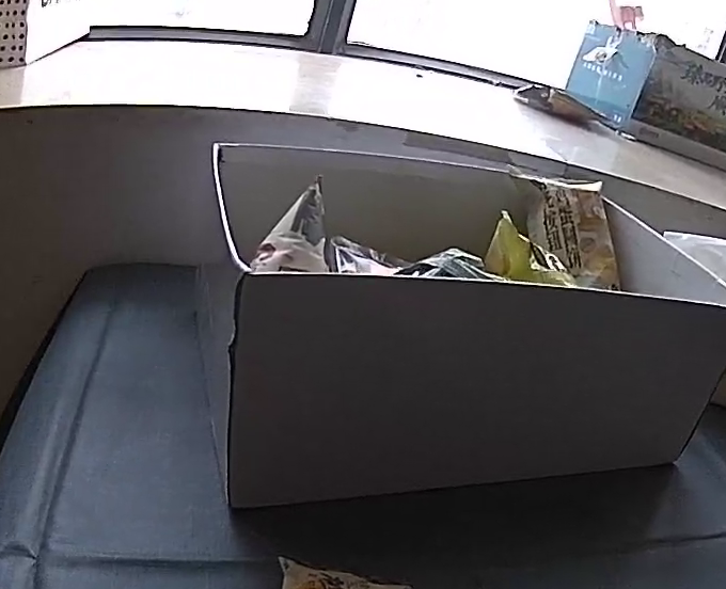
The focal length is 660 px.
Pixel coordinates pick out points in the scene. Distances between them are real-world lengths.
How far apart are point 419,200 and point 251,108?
15.0 centimetres

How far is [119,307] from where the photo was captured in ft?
1.50

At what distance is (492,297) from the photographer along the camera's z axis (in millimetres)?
281

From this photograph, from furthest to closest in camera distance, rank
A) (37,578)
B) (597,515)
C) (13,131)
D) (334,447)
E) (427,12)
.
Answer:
(427,12) > (13,131) > (597,515) > (334,447) > (37,578)

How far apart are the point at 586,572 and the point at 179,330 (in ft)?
0.99

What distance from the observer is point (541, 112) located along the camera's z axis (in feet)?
2.70

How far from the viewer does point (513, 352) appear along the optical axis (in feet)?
0.98

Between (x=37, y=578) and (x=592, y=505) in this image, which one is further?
(x=592, y=505)

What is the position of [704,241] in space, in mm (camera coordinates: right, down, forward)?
(252, -51, 453)

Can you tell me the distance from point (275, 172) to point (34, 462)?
23.4 centimetres

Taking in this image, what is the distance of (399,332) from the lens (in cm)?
27.7

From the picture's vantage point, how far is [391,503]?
31.4 cm

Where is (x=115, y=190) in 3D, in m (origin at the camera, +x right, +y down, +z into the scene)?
(-0.197, -0.091, 0.495)

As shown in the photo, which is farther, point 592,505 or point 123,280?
point 123,280

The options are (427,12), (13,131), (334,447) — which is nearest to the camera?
(334,447)

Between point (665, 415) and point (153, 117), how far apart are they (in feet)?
1.37

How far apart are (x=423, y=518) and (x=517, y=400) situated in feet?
0.24

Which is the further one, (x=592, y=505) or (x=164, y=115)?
(x=164, y=115)

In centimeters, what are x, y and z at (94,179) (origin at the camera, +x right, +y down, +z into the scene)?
(-21.3, -10.1, 48.7)

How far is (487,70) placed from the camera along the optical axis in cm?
105.4

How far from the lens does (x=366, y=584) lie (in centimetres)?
24.3

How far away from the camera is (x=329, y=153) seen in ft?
1.45
